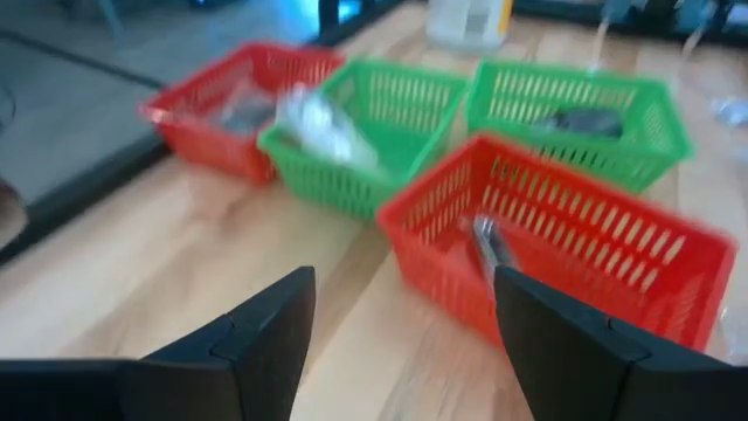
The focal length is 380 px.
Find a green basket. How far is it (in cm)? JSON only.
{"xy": [520, 91], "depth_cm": 35.3}
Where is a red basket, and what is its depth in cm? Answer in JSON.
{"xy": [635, 261], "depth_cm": 22.6}
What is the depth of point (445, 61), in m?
0.47
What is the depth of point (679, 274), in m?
0.21
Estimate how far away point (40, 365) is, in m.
0.03
